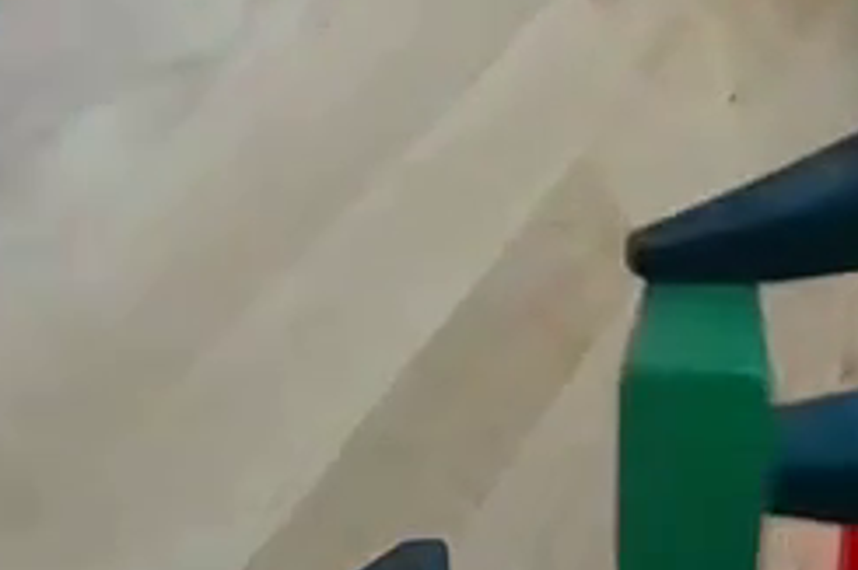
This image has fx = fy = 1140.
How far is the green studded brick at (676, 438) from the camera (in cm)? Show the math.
Actual span: about 1.4 cm
Endpoints: (622, 436), (773, 442)
Apparent span = sqrt((773 - 622)^2 + (442 - 436)^2) = 151 px
Distance = focal length * actual span / apparent span = 1140 * 1.4 / 151 = 10.6 cm
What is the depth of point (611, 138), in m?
0.416
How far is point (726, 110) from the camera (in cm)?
46.5
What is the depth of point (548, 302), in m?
0.384
